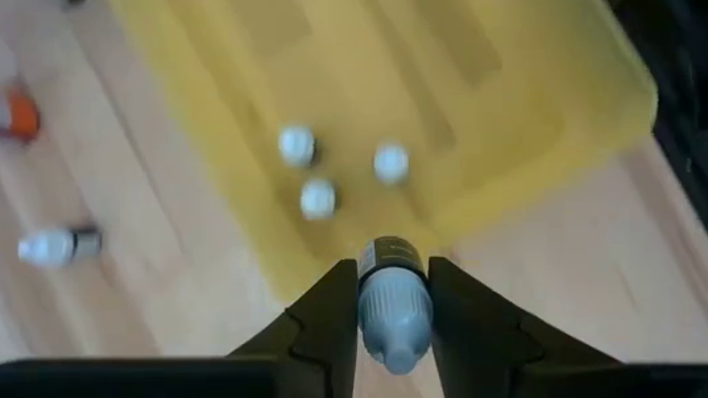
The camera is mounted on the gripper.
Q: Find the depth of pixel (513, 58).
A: ~24.6 cm.
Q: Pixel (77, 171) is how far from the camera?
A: ~26.7 cm.
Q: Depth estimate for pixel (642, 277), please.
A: ~24.0 cm.
